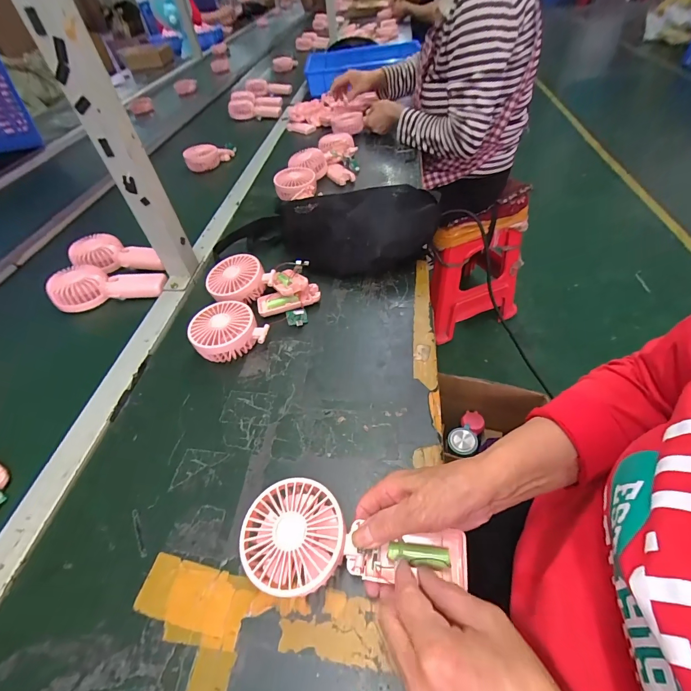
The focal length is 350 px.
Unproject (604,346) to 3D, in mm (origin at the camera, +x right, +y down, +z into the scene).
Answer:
(924, 4, 1263)

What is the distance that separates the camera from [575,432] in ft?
0.98

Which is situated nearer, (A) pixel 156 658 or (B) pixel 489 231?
(A) pixel 156 658

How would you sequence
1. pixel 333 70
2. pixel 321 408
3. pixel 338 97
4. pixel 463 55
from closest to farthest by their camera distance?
pixel 321 408, pixel 463 55, pixel 338 97, pixel 333 70

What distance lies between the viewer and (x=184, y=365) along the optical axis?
0.49 metres

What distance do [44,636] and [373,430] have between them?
1.109 ft

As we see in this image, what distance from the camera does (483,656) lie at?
0.20 meters

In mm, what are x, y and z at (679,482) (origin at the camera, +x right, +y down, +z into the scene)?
(182, 75, 193)

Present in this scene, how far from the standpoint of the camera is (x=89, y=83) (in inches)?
15.72

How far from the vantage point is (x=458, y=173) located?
36.41 inches

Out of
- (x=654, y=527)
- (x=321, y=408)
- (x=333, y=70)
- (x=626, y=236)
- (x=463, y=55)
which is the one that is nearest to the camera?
(x=654, y=527)

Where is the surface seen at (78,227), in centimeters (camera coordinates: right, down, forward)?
(-55.2, -24.5, 73.3)

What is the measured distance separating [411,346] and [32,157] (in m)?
1.26

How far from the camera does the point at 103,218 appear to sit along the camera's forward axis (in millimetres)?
742

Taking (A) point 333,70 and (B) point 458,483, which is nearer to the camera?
(B) point 458,483

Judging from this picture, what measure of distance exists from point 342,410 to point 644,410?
279 mm

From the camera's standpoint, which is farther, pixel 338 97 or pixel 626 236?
pixel 626 236

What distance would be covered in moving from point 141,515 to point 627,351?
4.932 ft

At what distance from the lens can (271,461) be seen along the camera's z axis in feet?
1.26

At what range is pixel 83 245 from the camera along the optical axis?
2.055 ft

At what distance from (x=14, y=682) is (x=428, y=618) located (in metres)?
0.34

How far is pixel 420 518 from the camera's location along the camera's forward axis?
26.5 cm

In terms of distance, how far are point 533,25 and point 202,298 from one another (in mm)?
855
